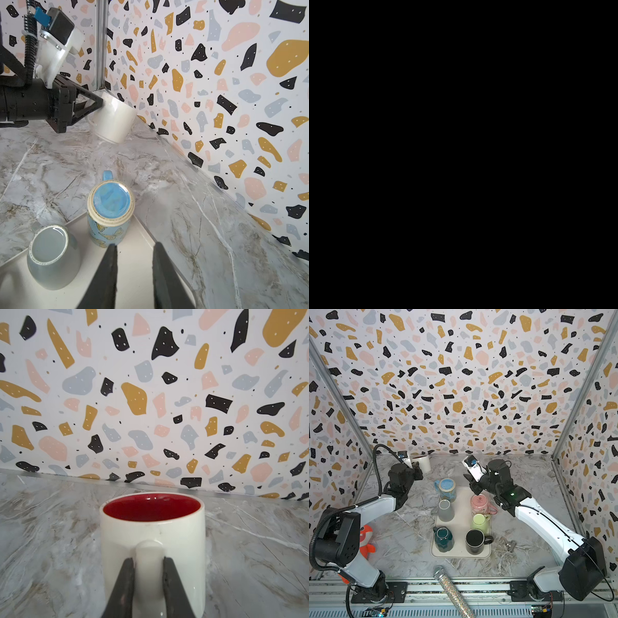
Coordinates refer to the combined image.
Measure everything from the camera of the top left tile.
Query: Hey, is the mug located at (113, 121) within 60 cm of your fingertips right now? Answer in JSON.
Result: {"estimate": true}
